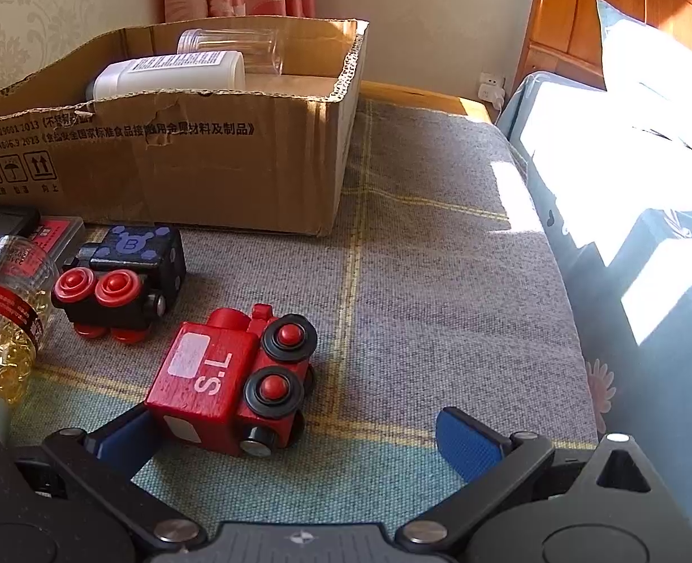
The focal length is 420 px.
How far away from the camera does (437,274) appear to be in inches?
8.44

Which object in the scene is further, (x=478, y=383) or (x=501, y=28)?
(x=501, y=28)

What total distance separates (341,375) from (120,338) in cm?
9.5

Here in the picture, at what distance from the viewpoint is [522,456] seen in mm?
78

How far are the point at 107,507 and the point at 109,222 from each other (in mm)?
198

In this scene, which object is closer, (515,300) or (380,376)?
(380,376)

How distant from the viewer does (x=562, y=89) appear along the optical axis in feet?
3.023

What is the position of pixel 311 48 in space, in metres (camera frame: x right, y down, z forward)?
(-0.028, -0.225, 0.361)

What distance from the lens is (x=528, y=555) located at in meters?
0.047

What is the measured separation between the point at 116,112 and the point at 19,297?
0.094 metres

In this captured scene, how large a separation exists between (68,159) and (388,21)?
1.311 meters

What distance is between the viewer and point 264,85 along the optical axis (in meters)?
0.354

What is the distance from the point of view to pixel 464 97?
1.354 m

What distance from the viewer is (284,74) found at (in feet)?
1.246

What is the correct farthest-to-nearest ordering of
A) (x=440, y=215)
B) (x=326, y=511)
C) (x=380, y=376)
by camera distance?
(x=440, y=215)
(x=380, y=376)
(x=326, y=511)

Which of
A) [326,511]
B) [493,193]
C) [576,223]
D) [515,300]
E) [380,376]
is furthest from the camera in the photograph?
[576,223]

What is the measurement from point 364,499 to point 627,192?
717mm

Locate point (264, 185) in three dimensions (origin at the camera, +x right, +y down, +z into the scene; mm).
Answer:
(-38, -45, 193)

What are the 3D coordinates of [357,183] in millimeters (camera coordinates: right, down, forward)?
(8, -63, 266)

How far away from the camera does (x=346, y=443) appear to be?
5.75 inches

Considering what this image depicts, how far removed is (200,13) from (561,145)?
834 mm

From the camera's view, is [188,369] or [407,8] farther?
[407,8]

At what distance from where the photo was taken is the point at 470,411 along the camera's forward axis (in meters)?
0.161
